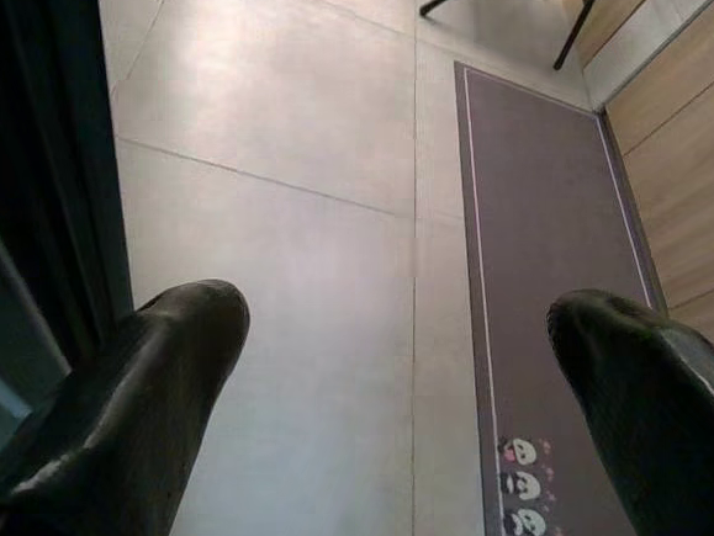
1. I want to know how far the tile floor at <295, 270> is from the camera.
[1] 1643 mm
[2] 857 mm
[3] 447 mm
[2]
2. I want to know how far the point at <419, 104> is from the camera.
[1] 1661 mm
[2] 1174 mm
[2]
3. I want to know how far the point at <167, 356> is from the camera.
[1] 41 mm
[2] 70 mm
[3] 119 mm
[2]
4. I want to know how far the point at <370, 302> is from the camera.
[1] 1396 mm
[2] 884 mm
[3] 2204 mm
[2]
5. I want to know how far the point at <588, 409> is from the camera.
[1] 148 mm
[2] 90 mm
[2]
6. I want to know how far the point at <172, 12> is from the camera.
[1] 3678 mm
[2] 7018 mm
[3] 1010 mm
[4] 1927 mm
[3]
